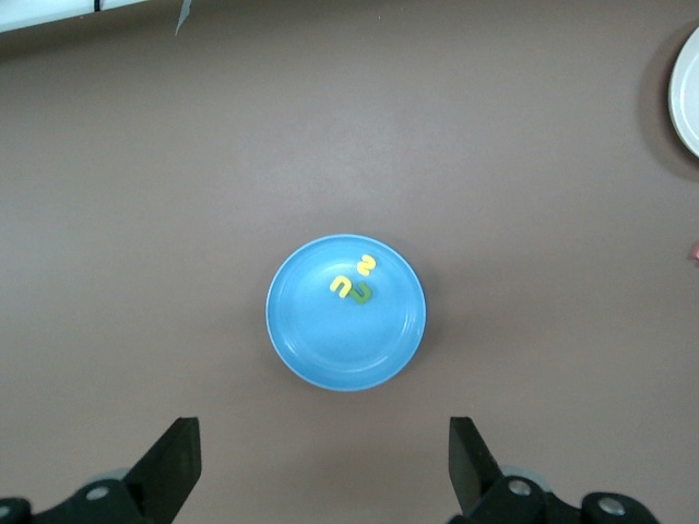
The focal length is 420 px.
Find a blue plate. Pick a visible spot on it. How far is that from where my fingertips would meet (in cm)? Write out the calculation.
Where the fingertips would meet: at (326, 426), depth ≈ 16.4 cm
Blue plate: at (345, 338), depth ≈ 54.4 cm
Ahead = object depth − fingertip depth = 54.4 − 16.4 = 38.0 cm
Right of the fingertips ≈ 0.1 cm
Down from the fingertips ≈ 3.0 cm
Straight-line distance = √(ahead² + right² + down²) = √(38.0² + 0.1² + 3.0²) = 38.1 cm
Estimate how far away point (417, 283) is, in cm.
51.5
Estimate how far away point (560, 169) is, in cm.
52.2
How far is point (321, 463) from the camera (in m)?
0.570
